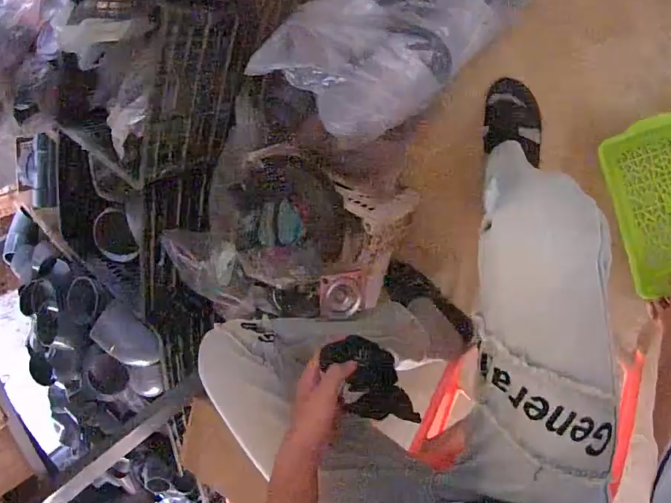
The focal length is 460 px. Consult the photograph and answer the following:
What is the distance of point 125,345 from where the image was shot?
1082 millimetres

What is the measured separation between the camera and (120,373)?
1133 millimetres

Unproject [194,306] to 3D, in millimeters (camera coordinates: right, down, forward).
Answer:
(-316, 122, 984)

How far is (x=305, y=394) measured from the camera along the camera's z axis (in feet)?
1.743

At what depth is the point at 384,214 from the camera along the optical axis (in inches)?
33.65

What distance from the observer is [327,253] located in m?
0.836

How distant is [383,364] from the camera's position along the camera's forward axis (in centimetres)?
57.6

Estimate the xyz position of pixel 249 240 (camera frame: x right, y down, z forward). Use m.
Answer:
(-0.168, -0.019, 0.884)

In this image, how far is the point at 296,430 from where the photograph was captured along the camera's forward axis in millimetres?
499

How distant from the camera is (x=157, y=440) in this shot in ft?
4.119

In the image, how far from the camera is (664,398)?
40.0cm
